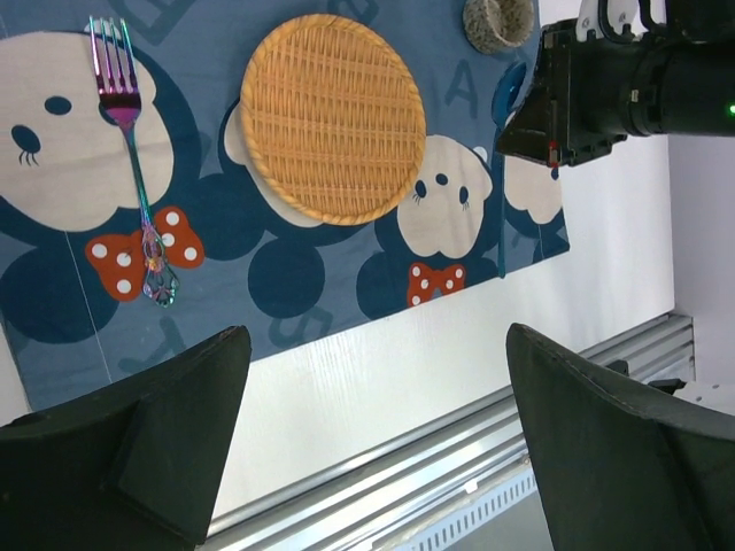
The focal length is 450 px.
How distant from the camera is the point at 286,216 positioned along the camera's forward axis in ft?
1.286

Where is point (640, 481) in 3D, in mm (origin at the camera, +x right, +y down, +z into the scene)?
(43, 33, 72)

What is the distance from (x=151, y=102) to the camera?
0.333m

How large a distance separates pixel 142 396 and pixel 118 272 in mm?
286

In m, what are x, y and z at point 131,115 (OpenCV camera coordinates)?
(-0.178, -0.119, 0.327)

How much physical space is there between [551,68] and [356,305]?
0.257 meters

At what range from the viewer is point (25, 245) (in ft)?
0.987

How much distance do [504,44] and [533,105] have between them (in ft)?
0.502

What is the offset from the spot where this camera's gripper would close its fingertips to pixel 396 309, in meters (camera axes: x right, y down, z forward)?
(0.023, 0.015, 0.311)

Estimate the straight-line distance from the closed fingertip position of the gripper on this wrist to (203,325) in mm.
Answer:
257

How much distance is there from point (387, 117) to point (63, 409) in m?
0.394

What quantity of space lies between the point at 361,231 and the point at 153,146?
19.0cm

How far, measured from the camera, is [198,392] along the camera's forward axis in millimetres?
108

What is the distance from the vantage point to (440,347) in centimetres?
49.5

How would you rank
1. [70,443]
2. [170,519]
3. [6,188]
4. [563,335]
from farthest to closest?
[563,335] > [6,188] > [170,519] > [70,443]

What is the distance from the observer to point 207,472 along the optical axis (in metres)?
0.113

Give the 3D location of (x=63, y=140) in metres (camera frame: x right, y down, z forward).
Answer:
(-0.215, -0.094, 0.307)

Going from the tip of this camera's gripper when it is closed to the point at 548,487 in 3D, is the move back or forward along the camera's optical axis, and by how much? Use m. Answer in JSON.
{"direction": "back", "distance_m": 0.038}

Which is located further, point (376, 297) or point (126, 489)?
point (376, 297)

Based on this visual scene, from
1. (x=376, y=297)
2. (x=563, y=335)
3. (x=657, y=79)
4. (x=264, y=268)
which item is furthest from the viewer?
(x=563, y=335)

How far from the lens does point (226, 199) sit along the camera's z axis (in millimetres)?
366

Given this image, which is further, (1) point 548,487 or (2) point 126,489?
(1) point 548,487

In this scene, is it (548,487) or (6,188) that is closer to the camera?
(548,487)

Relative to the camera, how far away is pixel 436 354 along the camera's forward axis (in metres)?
0.494

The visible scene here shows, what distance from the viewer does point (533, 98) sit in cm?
35.4

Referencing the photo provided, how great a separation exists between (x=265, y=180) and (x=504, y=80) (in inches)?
10.28

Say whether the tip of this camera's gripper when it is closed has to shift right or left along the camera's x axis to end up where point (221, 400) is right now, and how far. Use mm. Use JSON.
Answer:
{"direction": "left", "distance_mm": 43}
